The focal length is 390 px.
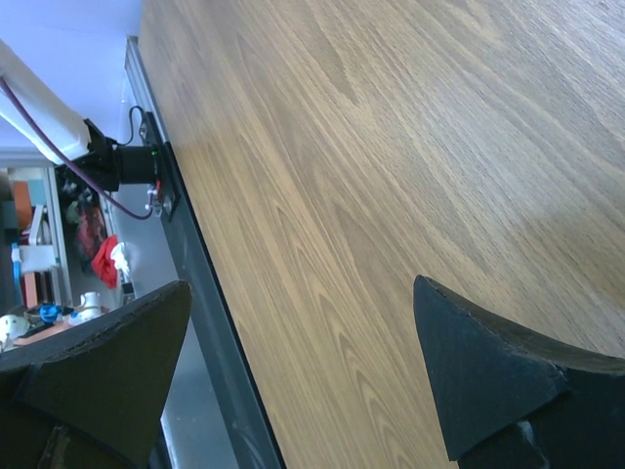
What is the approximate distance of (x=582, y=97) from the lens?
149mm

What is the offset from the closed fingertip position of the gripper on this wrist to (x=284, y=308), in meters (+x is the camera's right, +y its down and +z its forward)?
(-0.023, 0.047, 0.214)

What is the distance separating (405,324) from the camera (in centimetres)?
24.0

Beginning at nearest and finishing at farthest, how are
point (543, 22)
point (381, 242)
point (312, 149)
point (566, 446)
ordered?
point (566, 446) < point (543, 22) < point (381, 242) < point (312, 149)

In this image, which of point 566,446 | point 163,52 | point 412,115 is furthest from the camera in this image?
point 163,52

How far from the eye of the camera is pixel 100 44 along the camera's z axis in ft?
2.374

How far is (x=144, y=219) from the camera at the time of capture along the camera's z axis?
0.777 m

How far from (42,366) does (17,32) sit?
0.835 metres

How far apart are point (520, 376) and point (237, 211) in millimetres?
375

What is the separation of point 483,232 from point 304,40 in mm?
199

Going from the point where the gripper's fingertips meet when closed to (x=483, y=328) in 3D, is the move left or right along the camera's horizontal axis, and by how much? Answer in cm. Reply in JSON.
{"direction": "right", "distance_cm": 4.6}

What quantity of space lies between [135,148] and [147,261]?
0.927 feet

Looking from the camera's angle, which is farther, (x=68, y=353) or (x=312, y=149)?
(x=312, y=149)

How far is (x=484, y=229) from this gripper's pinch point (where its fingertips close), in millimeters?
101

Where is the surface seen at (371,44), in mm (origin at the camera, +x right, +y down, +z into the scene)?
(35, -118, 235)

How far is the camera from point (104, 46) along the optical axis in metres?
0.729

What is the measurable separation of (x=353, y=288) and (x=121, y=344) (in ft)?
0.649

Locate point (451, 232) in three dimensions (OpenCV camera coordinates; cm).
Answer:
(7.3, -0.3, 20.5)

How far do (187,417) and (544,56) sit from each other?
742 millimetres

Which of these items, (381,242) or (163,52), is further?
(163,52)

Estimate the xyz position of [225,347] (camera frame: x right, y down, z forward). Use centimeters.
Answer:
(-11.5, 14.2, 49.7)

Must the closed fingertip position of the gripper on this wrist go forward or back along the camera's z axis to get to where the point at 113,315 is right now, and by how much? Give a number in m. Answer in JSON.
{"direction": "back", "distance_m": 0.044}

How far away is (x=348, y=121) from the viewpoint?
261 mm

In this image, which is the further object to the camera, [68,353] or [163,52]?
[163,52]

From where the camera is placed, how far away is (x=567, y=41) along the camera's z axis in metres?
0.151

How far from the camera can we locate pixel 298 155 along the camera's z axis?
0.314 metres

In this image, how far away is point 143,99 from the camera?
0.697 m
